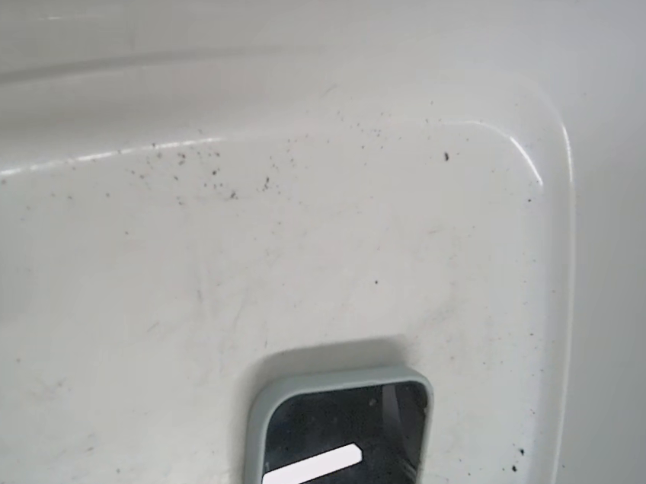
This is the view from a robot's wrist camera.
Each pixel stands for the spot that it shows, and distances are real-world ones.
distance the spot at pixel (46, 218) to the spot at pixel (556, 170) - 0.199 m
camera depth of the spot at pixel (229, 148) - 0.145 m
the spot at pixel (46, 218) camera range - 0.119 m
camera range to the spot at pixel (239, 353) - 0.158 m
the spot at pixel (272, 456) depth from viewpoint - 0.165 m
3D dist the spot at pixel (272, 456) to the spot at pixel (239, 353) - 0.036 m
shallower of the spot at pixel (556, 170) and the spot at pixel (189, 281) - The spot at pixel (189, 281)
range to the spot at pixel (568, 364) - 0.249 m
